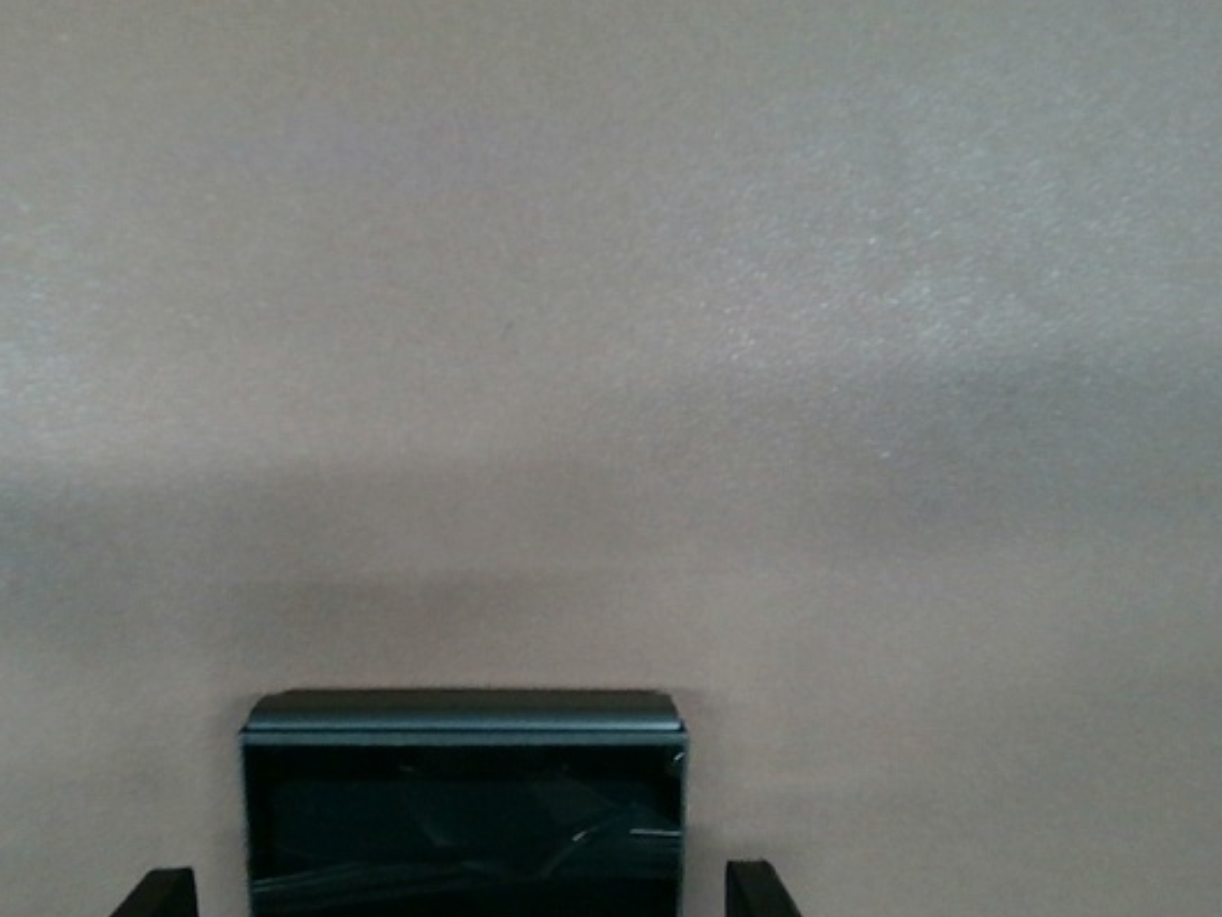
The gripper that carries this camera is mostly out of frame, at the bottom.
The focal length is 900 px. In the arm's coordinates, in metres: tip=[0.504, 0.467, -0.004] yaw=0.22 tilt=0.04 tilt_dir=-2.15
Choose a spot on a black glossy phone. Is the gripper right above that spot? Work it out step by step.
Black glossy phone: pixel (464, 888)
Spot straight below the gripper: (463, 880)
Gap right in the picture ≈ 0.001 m
Gap up in the picture ≈ 0.006 m
Picture right, in the arm's axes = (cos(yaw), sin(yaw)) = (cos(0.22), sin(0.22)) = (0.976, 0.218)
Picture up, in the arm's axes = (-sin(yaw), cos(yaw)) = (-0.218, 0.976)
Move = gap right × picture right + gap up × picture up = 0.001 × (0.976, 0.218) + 0.006 × (-0.218, 0.976) = (0.000, 0.006) m
Target = tip + move = (0.504, 0.467) + (0.000, 0.006) = (0.504, 0.473) m
Length of the move = √(0.000² + 0.006²) = 0.006 m
Lined up (within 0.02 m)? 0.006 < 0.02, so yes
